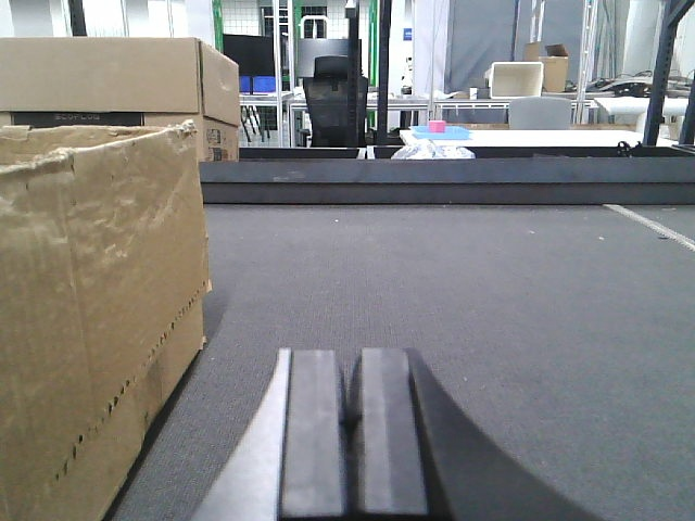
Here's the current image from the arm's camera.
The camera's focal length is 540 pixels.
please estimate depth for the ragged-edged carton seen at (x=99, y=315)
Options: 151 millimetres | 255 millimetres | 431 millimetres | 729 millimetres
255 millimetres
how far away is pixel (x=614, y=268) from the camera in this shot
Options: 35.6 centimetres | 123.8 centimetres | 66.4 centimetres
66.4 centimetres
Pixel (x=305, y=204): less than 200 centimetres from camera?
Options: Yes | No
Yes
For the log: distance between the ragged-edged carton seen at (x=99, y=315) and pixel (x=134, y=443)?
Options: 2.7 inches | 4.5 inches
2.7 inches
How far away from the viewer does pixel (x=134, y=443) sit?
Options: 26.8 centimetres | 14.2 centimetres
26.8 centimetres
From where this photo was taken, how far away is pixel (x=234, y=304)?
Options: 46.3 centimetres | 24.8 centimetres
46.3 centimetres
